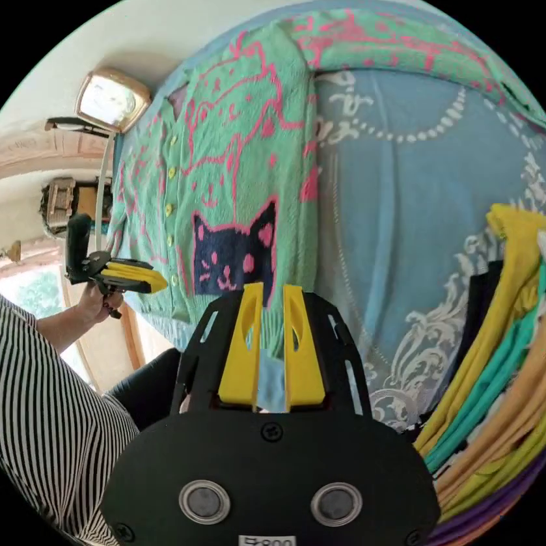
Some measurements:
A straight line from the surface at (x=350, y=228) to the surface at (x=227, y=192) would be 236 mm long.
The estimated distance from the surface at (x=305, y=145) to the surface at (x=384, y=297) is 240 mm.
Along the camera's viewing axis, the surface at (x=418, y=312) is 192 mm out.
